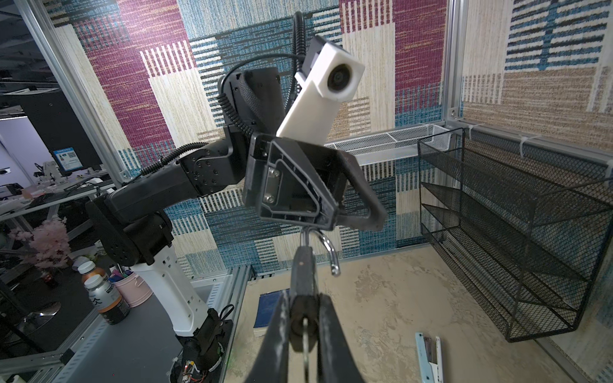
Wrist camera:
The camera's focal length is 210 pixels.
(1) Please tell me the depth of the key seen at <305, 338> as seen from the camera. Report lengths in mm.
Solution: ~70 mm
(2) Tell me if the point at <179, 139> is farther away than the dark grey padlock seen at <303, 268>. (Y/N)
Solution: Y
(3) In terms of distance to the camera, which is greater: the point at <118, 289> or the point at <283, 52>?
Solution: the point at <118, 289>
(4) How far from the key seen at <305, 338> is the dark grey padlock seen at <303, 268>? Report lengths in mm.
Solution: ~29 mm
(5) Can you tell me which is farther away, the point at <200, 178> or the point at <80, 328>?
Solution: the point at <80, 328>
